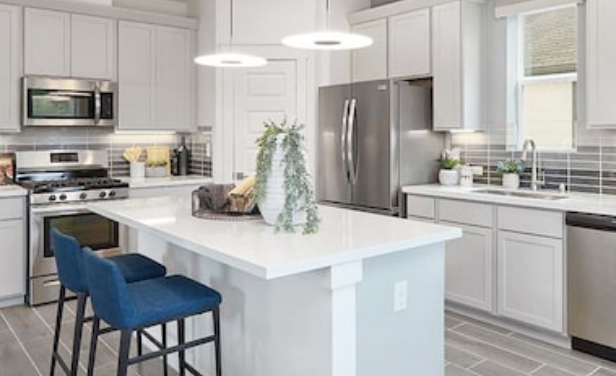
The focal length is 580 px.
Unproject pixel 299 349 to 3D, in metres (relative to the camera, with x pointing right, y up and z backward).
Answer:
(-0.03, -0.64, -2.31)

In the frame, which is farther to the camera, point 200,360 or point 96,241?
point 96,241

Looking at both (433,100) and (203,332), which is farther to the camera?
(433,100)

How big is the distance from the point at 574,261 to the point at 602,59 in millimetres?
1291

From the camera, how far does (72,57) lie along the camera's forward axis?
4981 mm

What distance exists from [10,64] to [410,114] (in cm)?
327

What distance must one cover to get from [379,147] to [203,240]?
2577mm

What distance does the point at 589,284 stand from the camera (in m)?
3.38

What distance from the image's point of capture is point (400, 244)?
7.41 ft

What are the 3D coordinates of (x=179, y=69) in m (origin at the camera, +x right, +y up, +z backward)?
(-1.24, 1.15, -5.58)

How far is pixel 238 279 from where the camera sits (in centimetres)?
272

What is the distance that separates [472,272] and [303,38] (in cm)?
217

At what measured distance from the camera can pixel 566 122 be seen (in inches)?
165

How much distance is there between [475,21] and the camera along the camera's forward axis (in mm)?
4528

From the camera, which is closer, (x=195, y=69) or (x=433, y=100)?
(x=433, y=100)

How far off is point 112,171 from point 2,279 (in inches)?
58.1

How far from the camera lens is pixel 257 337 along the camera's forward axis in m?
2.60

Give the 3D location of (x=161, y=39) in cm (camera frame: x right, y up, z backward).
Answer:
(-139, 141, -547)

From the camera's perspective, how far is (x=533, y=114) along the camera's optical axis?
14.4 ft

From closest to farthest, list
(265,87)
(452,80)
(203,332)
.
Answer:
(203,332)
(452,80)
(265,87)

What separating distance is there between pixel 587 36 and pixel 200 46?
11.4 ft

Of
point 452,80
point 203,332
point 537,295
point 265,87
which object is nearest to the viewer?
point 203,332

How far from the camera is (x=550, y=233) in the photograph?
3573 millimetres
